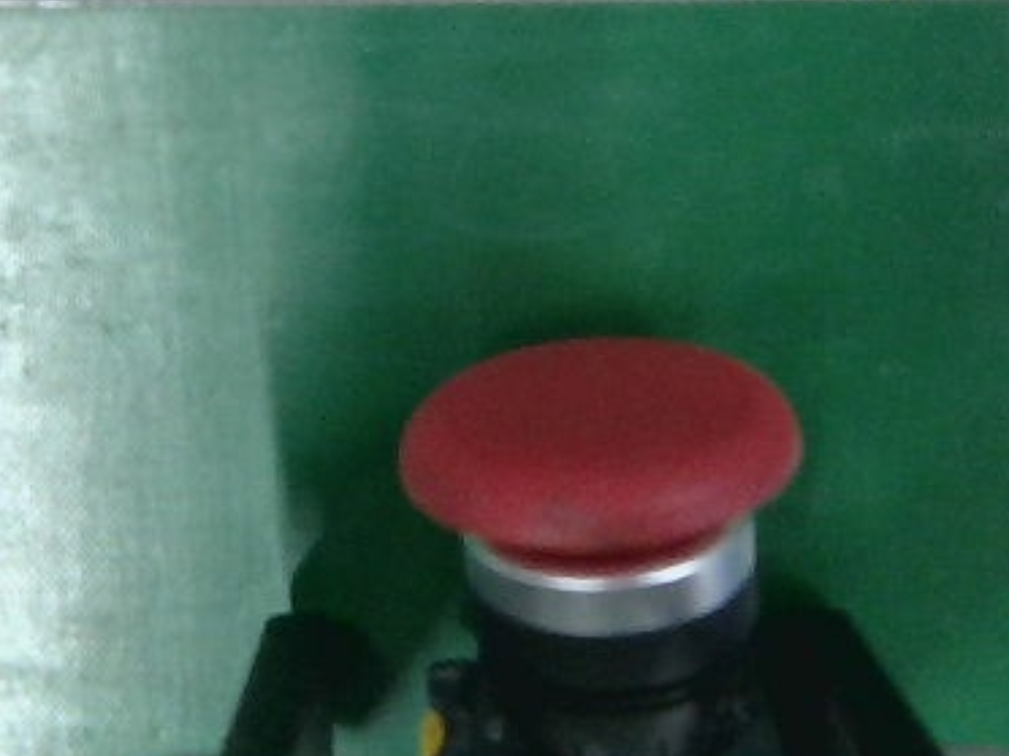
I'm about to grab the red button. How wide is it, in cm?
3.9
